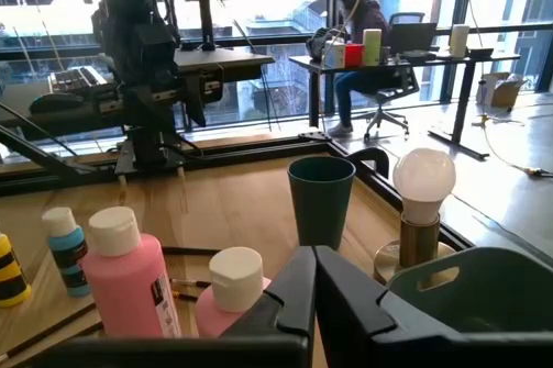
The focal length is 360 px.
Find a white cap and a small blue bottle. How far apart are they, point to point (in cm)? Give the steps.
White cap: at (235, 263), depth ≈ 17.6 cm
Small blue bottle: at (66, 243), depth ≈ 36.4 cm
Offset across the image ≈ 20.1 cm
Depth offset = 36.4 - 17.6 = 18.8 cm
Distance = √(offset across the image² + depth offset²) = √(20.1² + 18.8²) = 27.5 cm
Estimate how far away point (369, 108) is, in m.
3.646
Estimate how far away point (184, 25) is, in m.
2.957
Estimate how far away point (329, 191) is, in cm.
39.8
